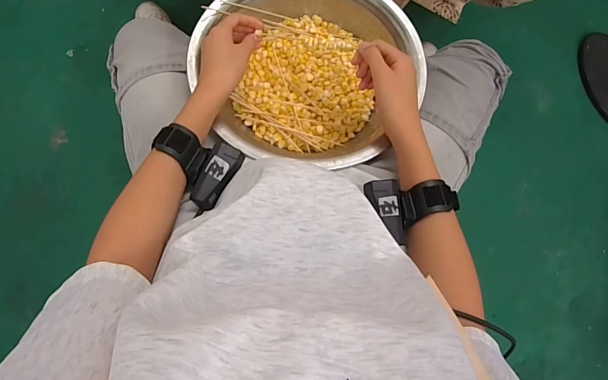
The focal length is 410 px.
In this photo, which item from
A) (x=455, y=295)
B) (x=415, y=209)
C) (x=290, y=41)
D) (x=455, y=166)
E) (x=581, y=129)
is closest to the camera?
(x=455, y=295)

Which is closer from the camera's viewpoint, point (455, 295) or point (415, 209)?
point (455, 295)

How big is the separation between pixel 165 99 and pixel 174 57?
8.9 centimetres

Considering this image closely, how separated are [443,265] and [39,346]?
1.151ft

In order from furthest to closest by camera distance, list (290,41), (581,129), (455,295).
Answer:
(581,129)
(290,41)
(455,295)

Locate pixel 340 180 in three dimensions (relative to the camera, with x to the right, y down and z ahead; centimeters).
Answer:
(3.5, -0.9, 38.9)

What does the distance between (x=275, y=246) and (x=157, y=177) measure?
13.1 cm

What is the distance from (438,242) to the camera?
384 millimetres

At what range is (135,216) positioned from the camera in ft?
1.125

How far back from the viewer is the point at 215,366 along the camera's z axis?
0.197m

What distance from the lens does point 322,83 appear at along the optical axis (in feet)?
1.811

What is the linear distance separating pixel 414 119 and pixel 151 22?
0.473 meters

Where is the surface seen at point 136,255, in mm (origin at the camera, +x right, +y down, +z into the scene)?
(-146, 57, 330)

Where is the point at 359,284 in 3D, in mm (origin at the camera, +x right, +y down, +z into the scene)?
(47, 80, 335)

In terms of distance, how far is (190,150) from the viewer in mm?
401

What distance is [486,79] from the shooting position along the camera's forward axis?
558mm

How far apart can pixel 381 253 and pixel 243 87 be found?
1.039 ft

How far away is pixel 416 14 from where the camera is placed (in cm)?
117.7

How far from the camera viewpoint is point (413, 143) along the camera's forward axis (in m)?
0.421

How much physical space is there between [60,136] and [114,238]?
0.871 m

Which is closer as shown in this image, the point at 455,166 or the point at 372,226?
the point at 372,226

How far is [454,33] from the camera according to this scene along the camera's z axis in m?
1.191

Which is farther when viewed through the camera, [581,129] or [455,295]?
[581,129]
